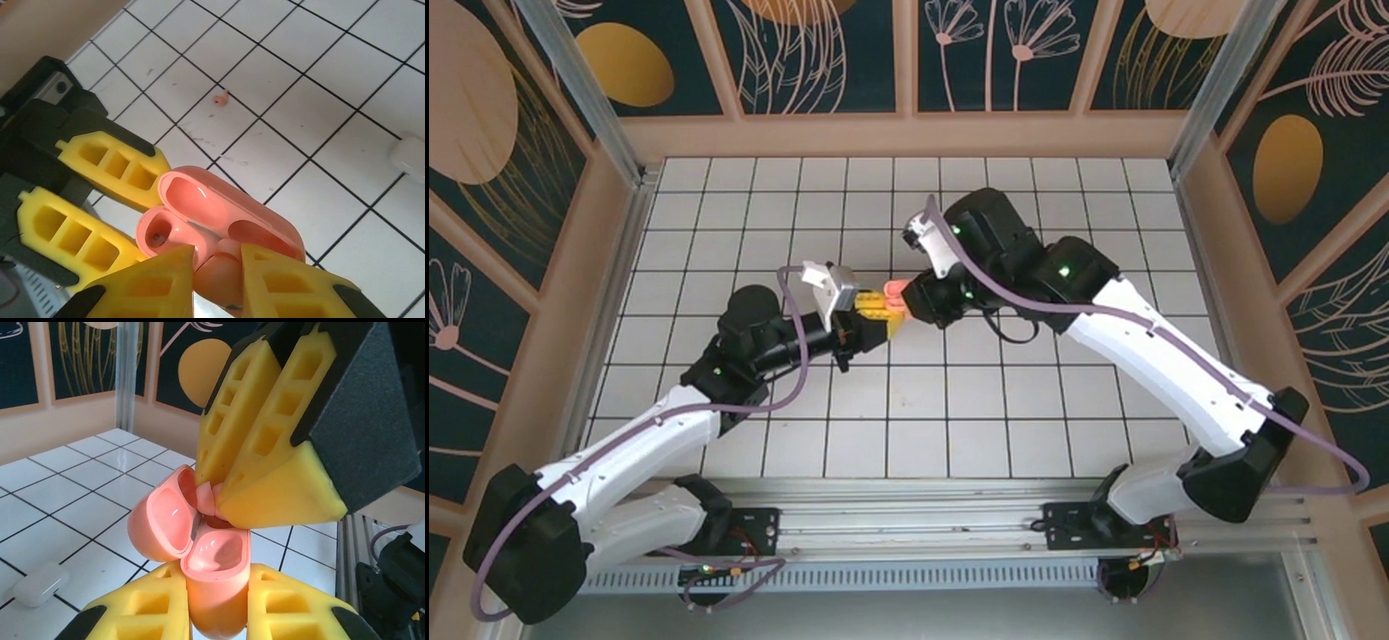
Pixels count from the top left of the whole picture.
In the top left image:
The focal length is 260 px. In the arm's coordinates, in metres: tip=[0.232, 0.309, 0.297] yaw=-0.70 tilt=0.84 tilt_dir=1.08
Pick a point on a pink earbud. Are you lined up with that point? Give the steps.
Pink earbud: at (220, 282)
Going straight down, the gripper lands at: (219, 258)
Offset right in the picture ≈ 0.001 m
Offset up in the picture ≈ -0.009 m
Picture right, in the arm's axes = (cos(yaw), sin(yaw)) = (cos(-0.70), sin(-0.70)) = (0.765, -0.644)
Picture up, in the arm's axes = (-sin(yaw), cos(yaw)) = (0.644, 0.765)
Move = offset right × picture right + offset up × picture up = 0.001 × (0.765, -0.644) + (-0.009) × (0.644, 0.765) = (-0.005, -0.008) m
Target = tip + move = (0.232, 0.309) + (-0.005, -0.008) = (0.227, 0.301) m
Length of the move = √((-0.005)² + (-0.008)²) = 0.009 m
Lined up (within 0.02 m)? 0.009 < 0.02, so yes
